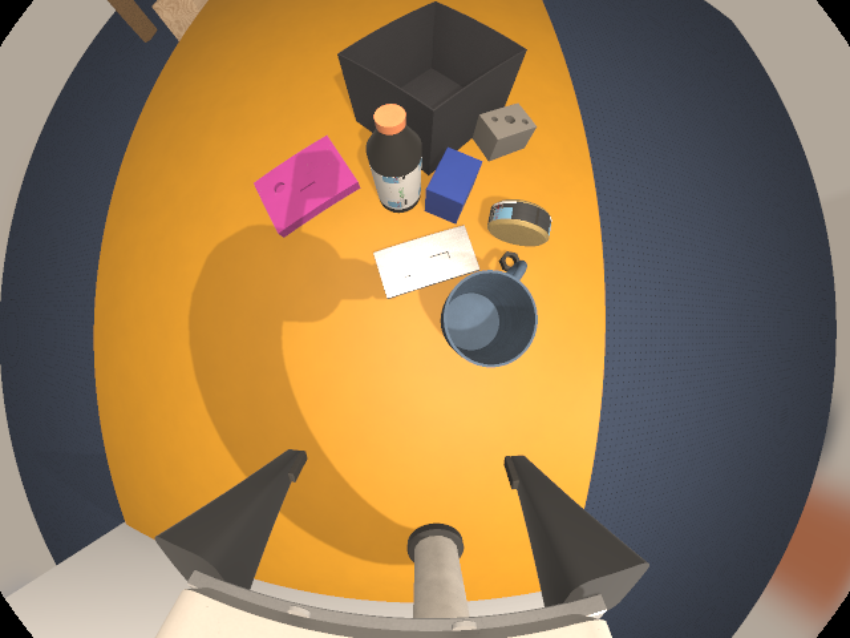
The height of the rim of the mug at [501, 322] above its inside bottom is 12.0 cm.
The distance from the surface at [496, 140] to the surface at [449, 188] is 11.6 cm.
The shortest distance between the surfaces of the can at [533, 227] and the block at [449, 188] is 3.5 cm.
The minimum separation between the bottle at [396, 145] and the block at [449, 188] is 1.4 cm.
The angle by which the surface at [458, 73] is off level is 90°.
